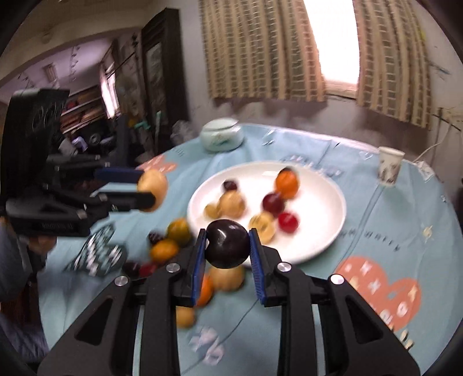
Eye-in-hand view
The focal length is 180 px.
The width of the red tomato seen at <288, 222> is 3.1 centimeters.
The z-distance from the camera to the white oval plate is 28.1 centimeters.
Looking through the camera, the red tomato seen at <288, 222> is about 23.4 centimeters away.
